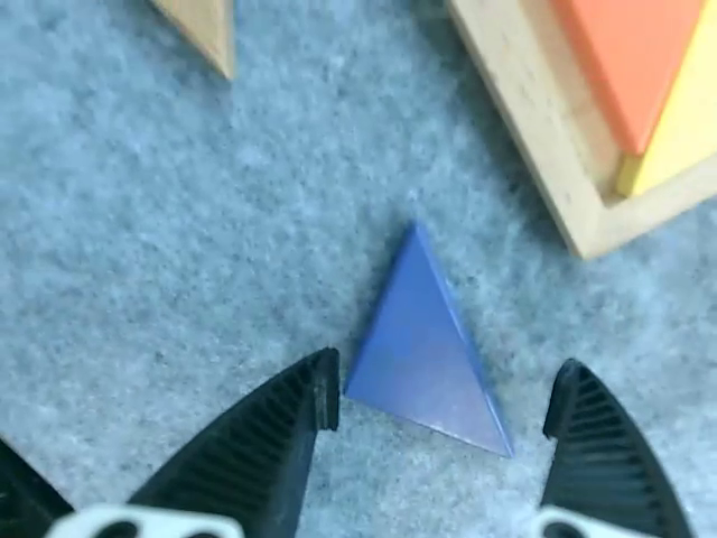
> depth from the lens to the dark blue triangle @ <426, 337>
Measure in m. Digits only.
0.120
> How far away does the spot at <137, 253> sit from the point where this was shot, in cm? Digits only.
12.3
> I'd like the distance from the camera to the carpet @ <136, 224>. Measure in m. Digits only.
0.121
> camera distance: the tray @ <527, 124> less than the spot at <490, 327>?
Yes.
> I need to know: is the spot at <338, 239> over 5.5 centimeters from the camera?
Yes.
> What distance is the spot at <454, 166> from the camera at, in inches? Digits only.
4.6
